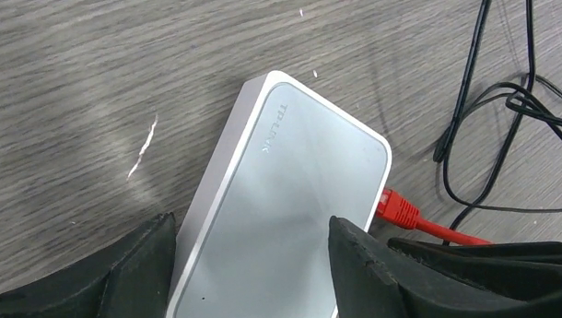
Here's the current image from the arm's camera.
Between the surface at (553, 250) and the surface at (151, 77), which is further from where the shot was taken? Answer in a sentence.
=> Of the surface at (151, 77) and the surface at (553, 250), the one sitting further away is the surface at (553, 250).
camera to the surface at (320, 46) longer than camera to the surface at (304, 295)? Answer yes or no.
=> Yes.
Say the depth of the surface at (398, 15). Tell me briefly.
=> The depth of the surface at (398, 15) is 0.207 metres.
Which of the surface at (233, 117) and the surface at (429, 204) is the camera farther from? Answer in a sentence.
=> Of the pair the surface at (233, 117) and the surface at (429, 204), the one farther out is the surface at (429, 204).
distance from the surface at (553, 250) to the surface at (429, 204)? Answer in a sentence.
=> The 3D distance between the surface at (553, 250) and the surface at (429, 204) comes to 0.061 metres.
